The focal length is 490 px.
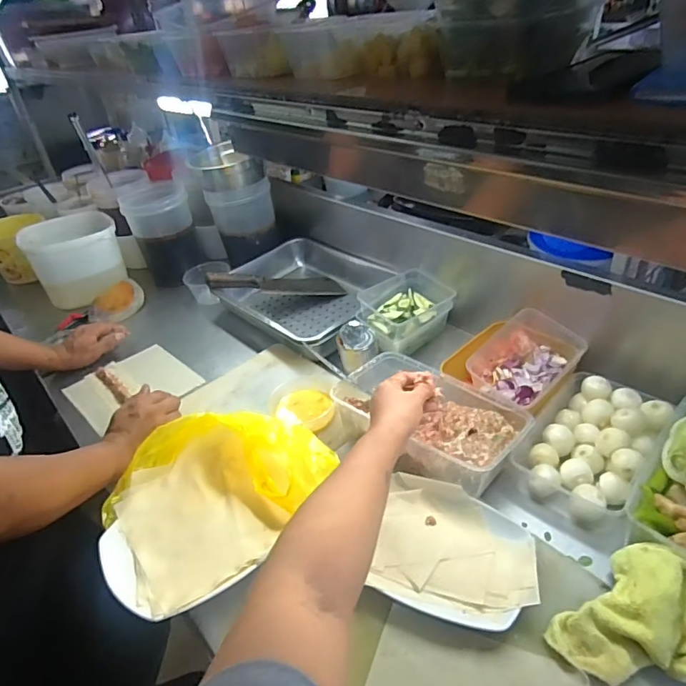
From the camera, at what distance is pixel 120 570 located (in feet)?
1.950

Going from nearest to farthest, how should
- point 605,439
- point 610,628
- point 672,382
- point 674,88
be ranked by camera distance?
point 674,88, point 610,628, point 605,439, point 672,382

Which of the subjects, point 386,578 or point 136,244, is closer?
point 386,578

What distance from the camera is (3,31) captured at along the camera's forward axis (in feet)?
4.797

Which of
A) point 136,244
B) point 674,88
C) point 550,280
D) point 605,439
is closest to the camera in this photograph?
point 674,88

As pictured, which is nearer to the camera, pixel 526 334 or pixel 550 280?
pixel 526 334

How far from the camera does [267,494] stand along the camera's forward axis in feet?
2.152

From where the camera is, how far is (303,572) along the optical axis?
358mm

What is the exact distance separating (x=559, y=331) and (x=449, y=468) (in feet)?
1.154

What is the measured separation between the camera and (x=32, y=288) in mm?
1457

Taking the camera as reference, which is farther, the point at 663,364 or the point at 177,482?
the point at 663,364

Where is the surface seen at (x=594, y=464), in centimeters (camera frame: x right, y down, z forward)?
(34.6, 16.7, 67.3)

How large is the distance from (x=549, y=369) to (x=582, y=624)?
1.263 ft

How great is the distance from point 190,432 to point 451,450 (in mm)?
369

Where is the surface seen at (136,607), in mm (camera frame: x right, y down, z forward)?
(-230, 295, 545)

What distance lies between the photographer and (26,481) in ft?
1.797

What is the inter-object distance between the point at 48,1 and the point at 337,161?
1113mm

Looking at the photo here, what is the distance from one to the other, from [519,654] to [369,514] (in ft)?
0.736

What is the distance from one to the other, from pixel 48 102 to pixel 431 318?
1.697 meters

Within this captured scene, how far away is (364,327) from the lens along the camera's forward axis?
89.8 cm

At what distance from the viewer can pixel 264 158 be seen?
1.219 m

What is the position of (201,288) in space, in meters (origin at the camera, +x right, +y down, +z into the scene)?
(-0.348, -0.135, 1.206)

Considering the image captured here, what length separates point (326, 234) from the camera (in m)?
1.320
